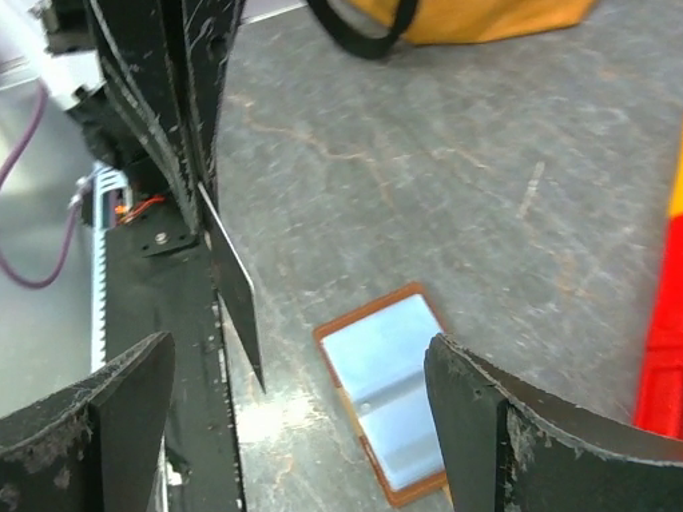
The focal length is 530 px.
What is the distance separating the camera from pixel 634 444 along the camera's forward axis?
2.86 inches

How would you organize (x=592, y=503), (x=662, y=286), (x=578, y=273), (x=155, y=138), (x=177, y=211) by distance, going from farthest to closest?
1. (x=177, y=211)
2. (x=578, y=273)
3. (x=662, y=286)
4. (x=155, y=138)
5. (x=592, y=503)

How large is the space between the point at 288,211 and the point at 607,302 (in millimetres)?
301

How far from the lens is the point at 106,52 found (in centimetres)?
19.7

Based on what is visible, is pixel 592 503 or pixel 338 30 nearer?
pixel 592 503

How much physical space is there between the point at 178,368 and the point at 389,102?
361mm

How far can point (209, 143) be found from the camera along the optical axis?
20.4 centimetres

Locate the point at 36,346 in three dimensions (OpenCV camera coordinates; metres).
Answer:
(-0.301, 0.090, 0.492)

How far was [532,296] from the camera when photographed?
1.493ft

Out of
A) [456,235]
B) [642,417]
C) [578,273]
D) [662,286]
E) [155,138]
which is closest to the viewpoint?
[155,138]

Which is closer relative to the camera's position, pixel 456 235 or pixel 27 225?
pixel 456 235

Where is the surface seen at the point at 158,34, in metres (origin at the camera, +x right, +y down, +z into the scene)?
(-0.060, -0.073, 0.171)

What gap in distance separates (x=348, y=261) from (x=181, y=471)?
0.235m

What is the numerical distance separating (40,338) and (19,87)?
0.408 meters

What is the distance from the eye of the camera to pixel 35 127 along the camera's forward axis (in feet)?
2.140

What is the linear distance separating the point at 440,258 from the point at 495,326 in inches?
3.12

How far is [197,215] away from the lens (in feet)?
0.721

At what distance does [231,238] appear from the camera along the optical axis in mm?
529

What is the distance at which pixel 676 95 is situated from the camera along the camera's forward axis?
21.32 inches

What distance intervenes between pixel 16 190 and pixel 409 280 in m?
0.479

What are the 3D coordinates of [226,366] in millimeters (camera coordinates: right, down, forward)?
(-103, 99, 459)

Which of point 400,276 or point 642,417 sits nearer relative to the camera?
point 642,417

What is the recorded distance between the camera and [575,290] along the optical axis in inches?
17.81
